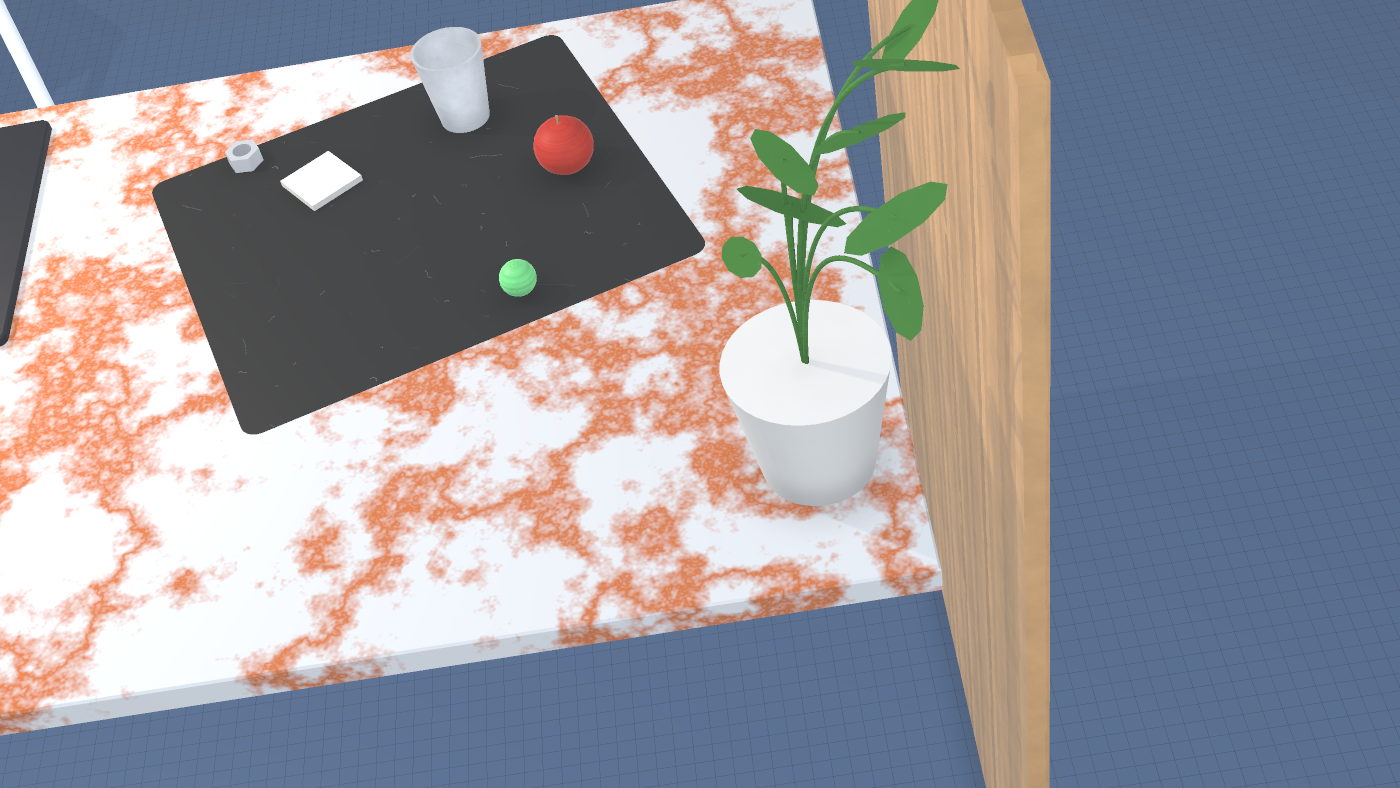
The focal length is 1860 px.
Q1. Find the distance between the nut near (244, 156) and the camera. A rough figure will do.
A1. 6 feet

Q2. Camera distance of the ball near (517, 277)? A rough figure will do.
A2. 6 feet

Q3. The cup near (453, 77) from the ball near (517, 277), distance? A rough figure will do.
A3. 1 foot

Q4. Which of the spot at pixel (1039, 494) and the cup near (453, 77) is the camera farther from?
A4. the cup near (453, 77)

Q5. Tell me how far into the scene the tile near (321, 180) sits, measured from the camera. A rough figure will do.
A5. 6 feet

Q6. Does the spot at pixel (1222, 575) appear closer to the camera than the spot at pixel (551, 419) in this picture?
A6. no

